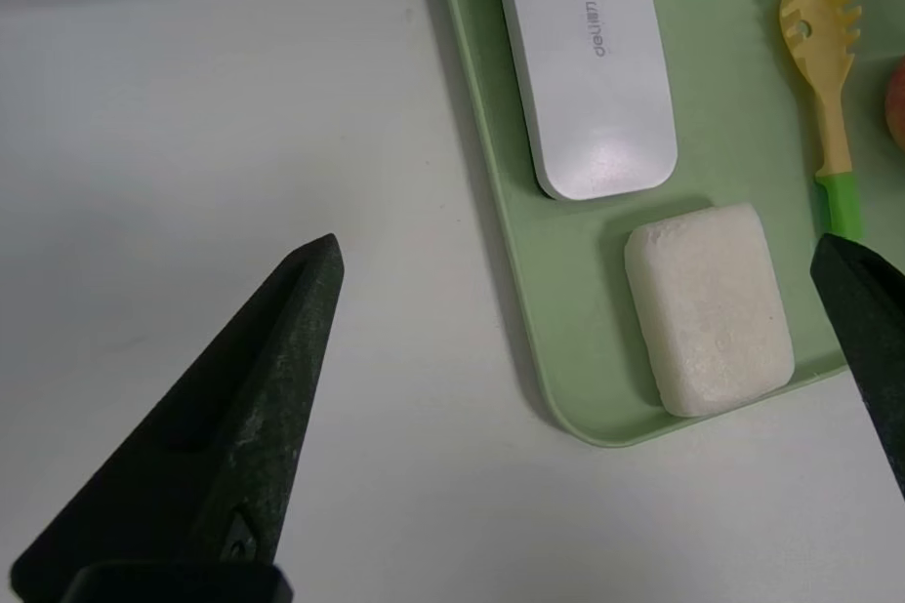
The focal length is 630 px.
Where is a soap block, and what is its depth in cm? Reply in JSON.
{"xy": [707, 298], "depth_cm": 26.8}
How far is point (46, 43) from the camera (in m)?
0.236
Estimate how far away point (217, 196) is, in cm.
24.9
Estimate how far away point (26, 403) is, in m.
0.229
